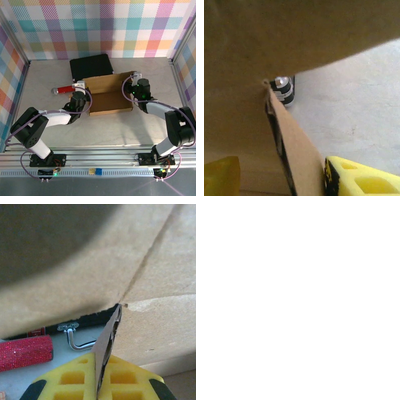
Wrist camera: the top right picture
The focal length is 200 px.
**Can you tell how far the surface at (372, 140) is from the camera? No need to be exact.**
25 centimetres

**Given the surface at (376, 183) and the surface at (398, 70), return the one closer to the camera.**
the surface at (376, 183)

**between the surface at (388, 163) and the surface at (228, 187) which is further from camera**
the surface at (388, 163)

